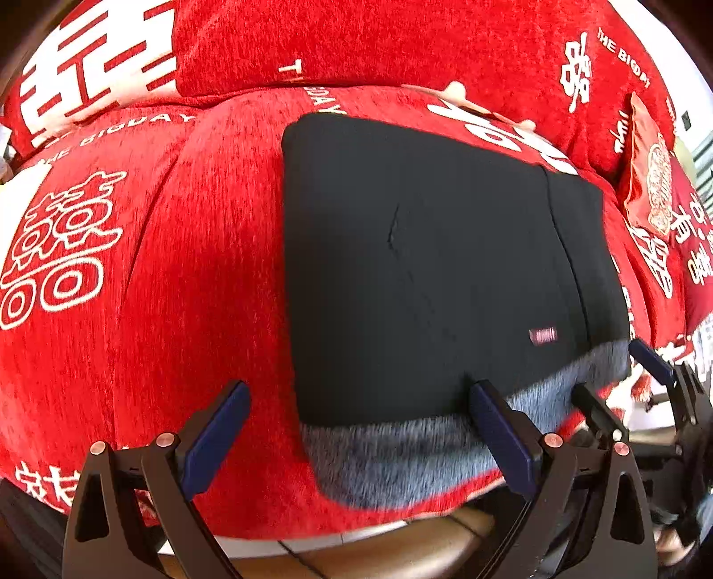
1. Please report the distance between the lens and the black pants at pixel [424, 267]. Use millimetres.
120
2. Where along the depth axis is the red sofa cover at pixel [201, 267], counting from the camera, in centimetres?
16.0
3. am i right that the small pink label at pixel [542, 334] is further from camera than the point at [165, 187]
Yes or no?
No.
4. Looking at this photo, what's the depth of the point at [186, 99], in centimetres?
27.4
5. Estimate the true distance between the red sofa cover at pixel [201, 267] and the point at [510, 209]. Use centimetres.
20.2
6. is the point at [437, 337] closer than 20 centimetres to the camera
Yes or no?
Yes.
